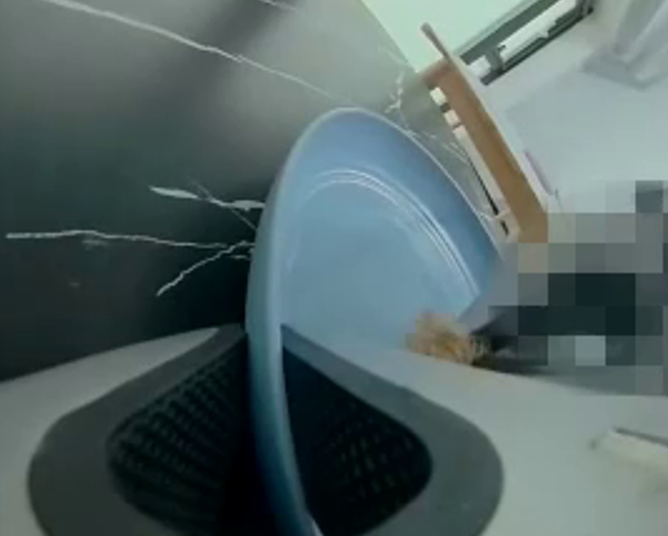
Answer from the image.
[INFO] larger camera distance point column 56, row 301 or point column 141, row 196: Point column 141, row 196
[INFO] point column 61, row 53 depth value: 90mm
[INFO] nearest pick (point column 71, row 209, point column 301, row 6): Point column 71, row 209
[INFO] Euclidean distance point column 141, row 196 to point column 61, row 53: 59mm
